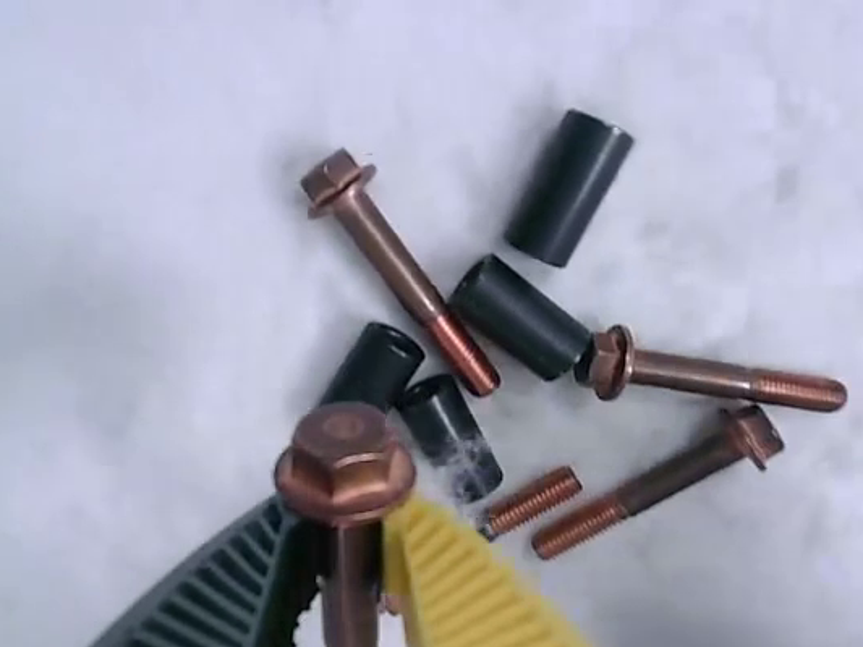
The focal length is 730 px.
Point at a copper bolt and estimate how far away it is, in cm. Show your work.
Position in the image: (747, 435)
Endpoints: (572, 511), (774, 427)
Span in pixels = sqrt((774 - 572)**2 + (511 - 427)**2) = 219 px
Actual span ~ 6.0 cm
Distance = focal length * actual span / span in pixels = 730 * 6.0 / 219 = 20.0 cm
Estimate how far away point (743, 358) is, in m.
0.204
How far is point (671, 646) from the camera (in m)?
0.241
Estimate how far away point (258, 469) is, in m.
0.221
